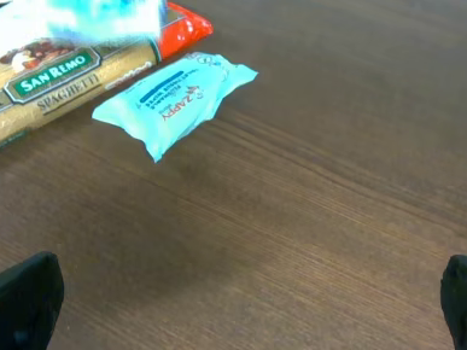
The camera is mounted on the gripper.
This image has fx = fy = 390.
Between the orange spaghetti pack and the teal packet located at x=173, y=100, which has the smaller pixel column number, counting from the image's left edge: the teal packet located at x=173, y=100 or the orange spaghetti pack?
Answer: the orange spaghetti pack
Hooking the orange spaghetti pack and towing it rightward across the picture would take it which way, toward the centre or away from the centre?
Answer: toward the centre
